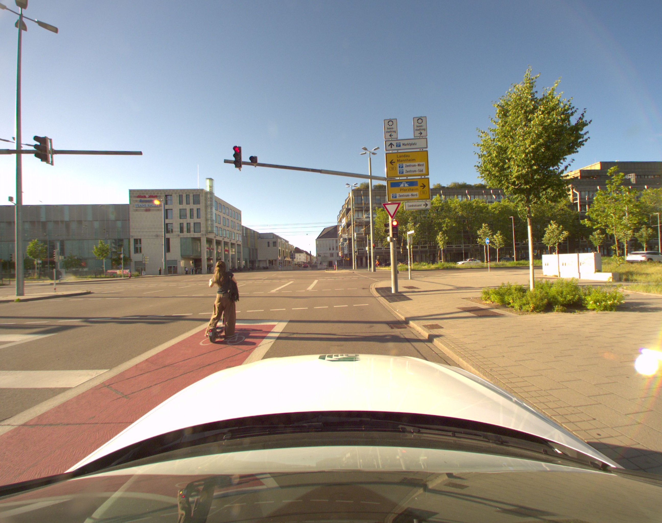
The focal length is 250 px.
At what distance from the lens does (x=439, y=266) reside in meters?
30.1

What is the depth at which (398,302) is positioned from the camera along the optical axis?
28.3ft

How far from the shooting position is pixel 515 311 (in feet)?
20.7

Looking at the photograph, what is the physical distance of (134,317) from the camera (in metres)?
7.18

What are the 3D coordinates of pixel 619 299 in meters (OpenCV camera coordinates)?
(7.79, 1.08, 6.80)

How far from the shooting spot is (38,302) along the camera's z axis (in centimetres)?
1027

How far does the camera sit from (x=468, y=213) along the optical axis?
55.3m

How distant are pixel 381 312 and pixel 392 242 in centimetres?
6101

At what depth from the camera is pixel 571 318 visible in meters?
5.29

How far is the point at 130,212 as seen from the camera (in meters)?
60.3

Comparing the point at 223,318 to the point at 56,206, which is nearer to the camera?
the point at 223,318

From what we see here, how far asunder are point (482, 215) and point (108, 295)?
7005 cm

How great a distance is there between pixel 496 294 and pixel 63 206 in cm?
8812

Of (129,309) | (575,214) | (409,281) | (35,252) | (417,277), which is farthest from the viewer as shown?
(575,214)

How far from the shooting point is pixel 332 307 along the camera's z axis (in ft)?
26.7

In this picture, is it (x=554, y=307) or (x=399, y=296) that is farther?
(x=399, y=296)

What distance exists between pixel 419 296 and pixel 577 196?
75869 mm

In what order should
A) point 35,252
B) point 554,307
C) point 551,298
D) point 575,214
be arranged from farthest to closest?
1. point 575,214
2. point 35,252
3. point 551,298
4. point 554,307

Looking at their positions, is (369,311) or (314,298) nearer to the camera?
(369,311)

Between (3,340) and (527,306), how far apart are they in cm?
1172

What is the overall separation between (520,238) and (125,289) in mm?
72924

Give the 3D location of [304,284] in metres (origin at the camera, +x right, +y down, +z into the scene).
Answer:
(-2.07, 1.61, 16.53)

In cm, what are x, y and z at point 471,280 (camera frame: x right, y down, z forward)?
(818, 123, 1497)
